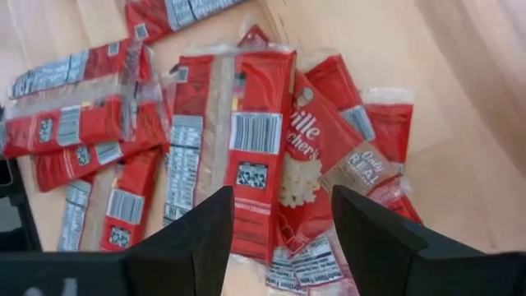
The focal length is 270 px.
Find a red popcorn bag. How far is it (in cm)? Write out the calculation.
Position in the image: (132, 190)
Edge pixels: (110, 194), (150, 203)
Size in pixels = √((150 − 110)² + (203 − 194)²) = 41 px
Actual size ≈ 4.1 cm
Distance from the camera = focal length × actual size ÷ size in pixels = 270 × 4.1 ÷ 41 = 27.0 cm
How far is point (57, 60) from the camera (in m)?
0.29
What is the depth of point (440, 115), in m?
0.21
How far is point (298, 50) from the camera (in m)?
0.23
